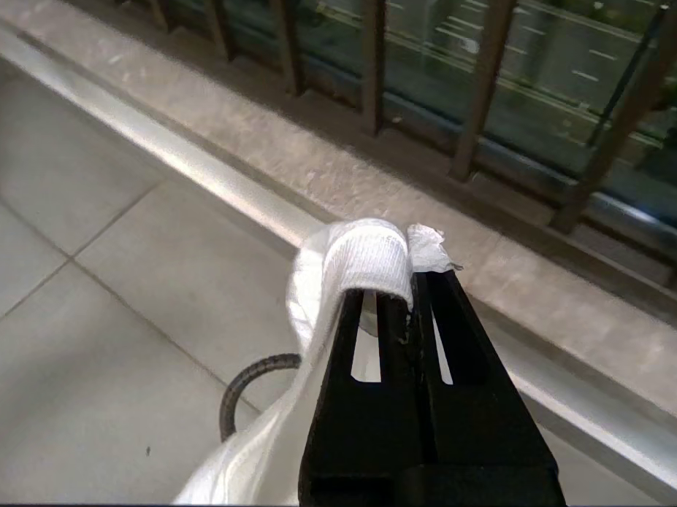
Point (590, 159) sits 43 centimetres from the camera.
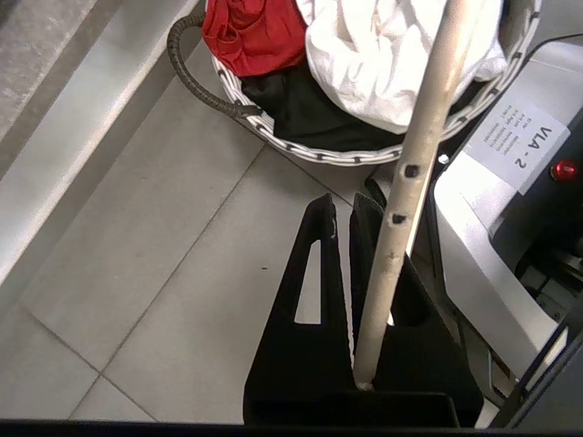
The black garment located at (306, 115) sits 45 centimetres from the camera.
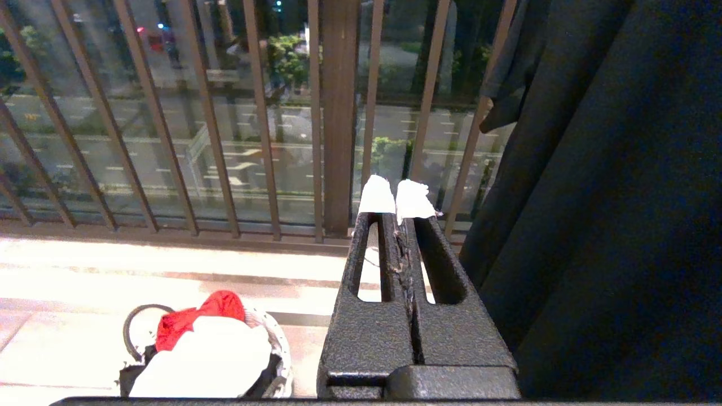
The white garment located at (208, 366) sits 72 centimetres from the camera.
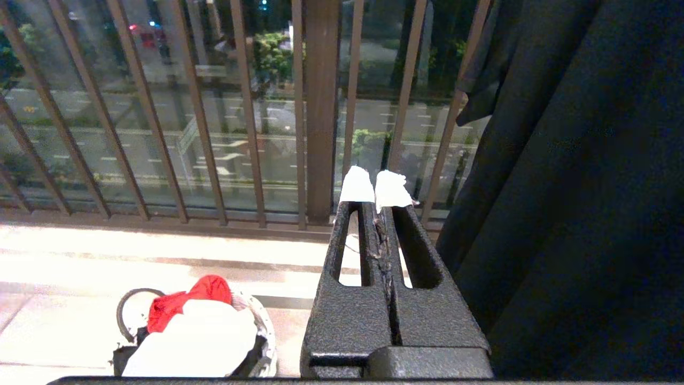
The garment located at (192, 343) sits 73 centimetres from the camera.
